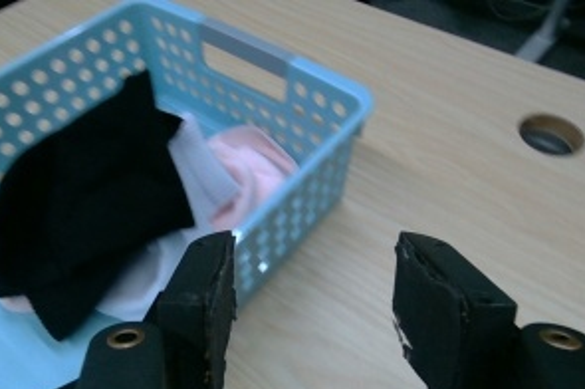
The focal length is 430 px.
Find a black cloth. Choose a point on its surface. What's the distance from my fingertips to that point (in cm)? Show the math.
Where the fingertips would meet: pixel (311, 263), depth ≈ 11.2 cm
Black cloth: pixel (90, 197), depth ≈ 24.4 cm
Forward = object depth − fingertip depth = 24.4 − 11.2 = 13.2 cm
Right of the fingertips ≈ -11.5 cm
Down from the fingertips ≈ -2.9 cm
Distance = √(forward² + right² + down²) = √(13.2² + (-11.5)² + (-2.9)²) = 17.7 cm
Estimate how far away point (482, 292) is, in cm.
7.1
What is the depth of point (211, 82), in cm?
32.6
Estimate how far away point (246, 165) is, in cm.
30.5
